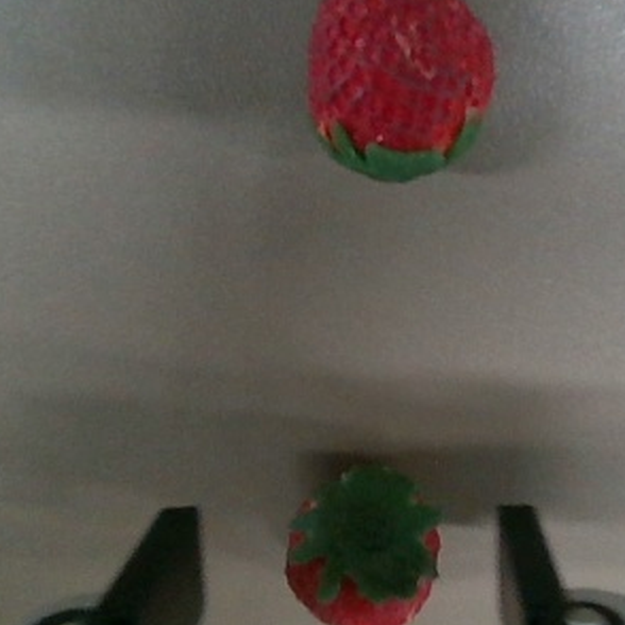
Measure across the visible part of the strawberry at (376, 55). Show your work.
True size ≈ 3.3 cm
Endpoints: (324, 1), (465, 148)
Size in pixels = √((465 − 324)² + (148 − 1)²) = 204 px
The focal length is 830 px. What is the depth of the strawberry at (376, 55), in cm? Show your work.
Depth = focal length × true size / size in pixels = 830 × 3.3 / 204 = 13.4 cm
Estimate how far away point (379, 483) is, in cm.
16.8
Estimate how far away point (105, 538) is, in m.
0.19
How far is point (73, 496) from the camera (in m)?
0.18
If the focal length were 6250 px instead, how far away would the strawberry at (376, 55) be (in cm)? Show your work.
Depth = focal length × true size / size in pixels = 6250 × 3.3 / 204 = 101.1 cm
